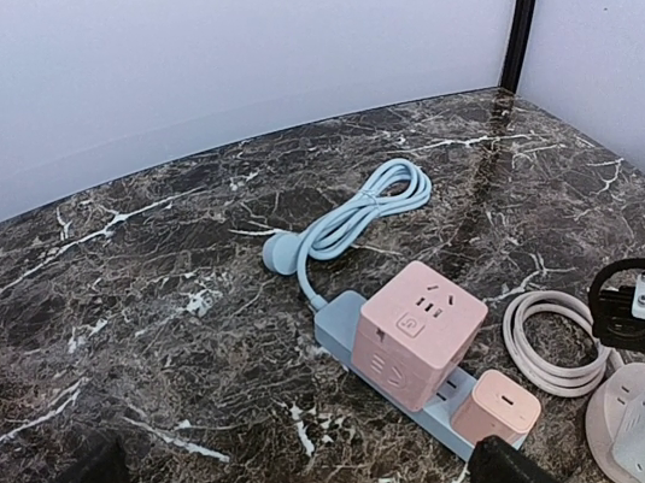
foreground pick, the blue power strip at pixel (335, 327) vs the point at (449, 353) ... The point at (449, 353)
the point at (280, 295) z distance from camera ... 35 cm
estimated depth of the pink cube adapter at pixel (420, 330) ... 22 cm
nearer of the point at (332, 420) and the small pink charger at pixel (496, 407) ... The small pink charger at pixel (496, 407)
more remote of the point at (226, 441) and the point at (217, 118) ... The point at (217, 118)
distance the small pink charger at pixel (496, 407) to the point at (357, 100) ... 55 cm
